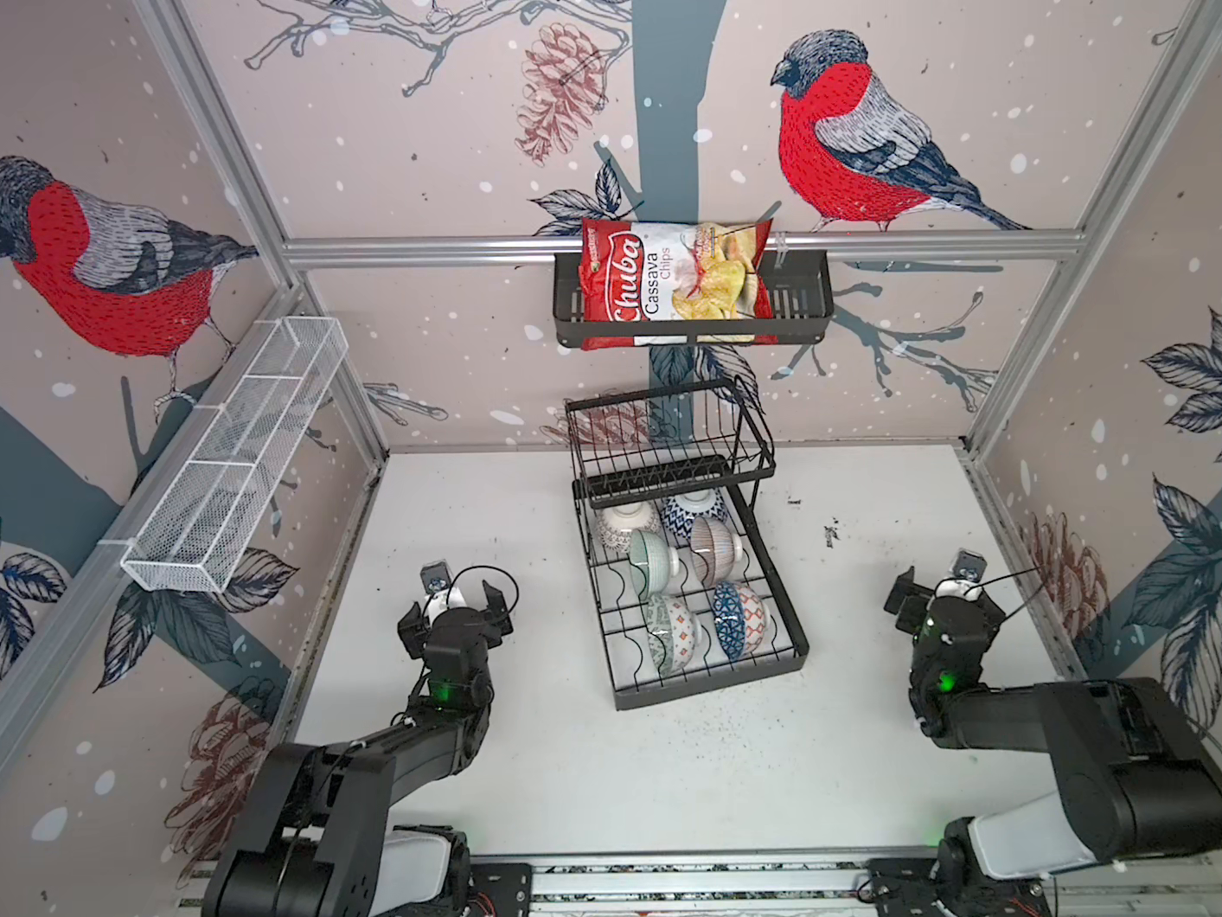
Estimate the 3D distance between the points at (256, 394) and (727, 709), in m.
0.798
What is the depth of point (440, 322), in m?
1.072
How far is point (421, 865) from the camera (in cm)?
60.0
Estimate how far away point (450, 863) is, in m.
0.652
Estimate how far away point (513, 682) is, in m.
0.913
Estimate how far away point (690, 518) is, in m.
1.043
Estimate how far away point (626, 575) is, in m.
1.028
